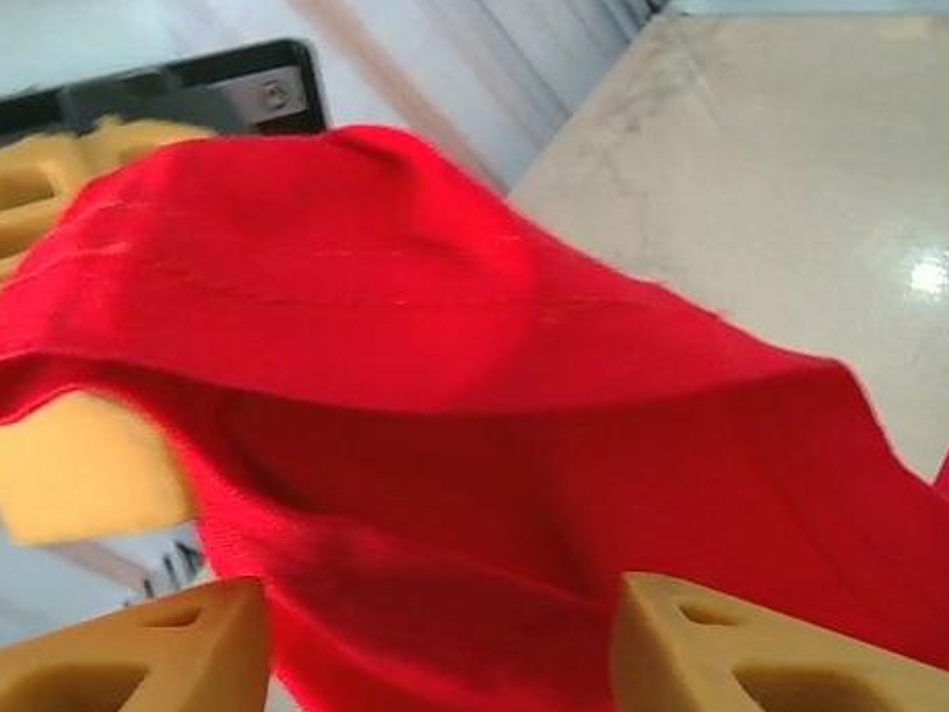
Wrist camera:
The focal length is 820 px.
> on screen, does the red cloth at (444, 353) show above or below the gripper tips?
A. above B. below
A. above
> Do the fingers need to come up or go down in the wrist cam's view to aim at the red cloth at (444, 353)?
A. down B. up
B. up
